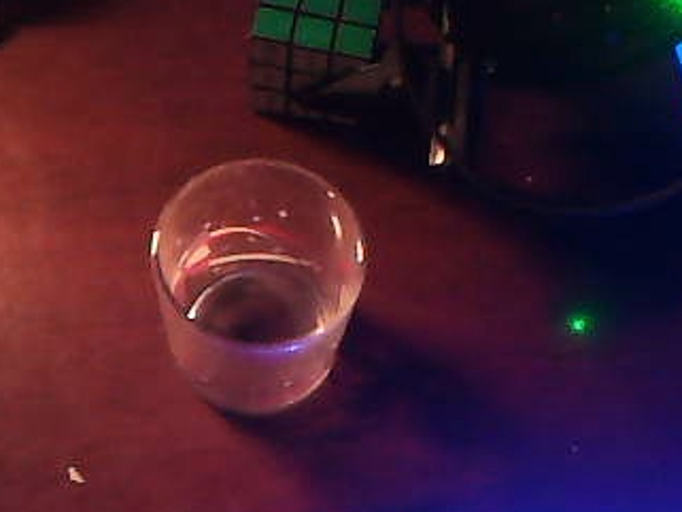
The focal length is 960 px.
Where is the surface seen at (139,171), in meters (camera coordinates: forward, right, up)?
(0.479, -0.098, 0.042)

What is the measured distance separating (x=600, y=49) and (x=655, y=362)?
156mm

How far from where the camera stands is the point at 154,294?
0.45 metres

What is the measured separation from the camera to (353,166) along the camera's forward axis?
49.4 cm

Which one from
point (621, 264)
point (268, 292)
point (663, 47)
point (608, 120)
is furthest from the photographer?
point (608, 120)

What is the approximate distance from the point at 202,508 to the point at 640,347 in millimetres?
220

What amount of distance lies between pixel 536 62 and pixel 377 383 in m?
0.16

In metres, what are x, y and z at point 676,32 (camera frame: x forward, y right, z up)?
(0.397, 0.142, 0.094)

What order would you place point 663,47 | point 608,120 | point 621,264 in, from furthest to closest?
point 608,120, point 621,264, point 663,47

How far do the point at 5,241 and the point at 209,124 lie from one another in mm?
112

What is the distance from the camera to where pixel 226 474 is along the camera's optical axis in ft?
1.37

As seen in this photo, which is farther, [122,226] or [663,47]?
[122,226]

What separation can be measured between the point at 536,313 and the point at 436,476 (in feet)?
0.32

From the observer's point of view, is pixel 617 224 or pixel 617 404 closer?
pixel 617 404

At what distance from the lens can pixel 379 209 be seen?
1.589ft

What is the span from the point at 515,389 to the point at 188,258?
16.3 cm

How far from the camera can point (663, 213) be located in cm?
50.3

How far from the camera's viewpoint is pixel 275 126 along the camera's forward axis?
0.50m

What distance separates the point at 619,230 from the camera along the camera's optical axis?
49.5 cm

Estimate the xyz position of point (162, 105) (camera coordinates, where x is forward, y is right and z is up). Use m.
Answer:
(0.496, -0.090, 0.077)

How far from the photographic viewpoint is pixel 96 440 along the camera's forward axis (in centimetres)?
41.9

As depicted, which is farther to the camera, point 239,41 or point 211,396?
point 239,41

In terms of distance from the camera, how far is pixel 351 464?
426 millimetres
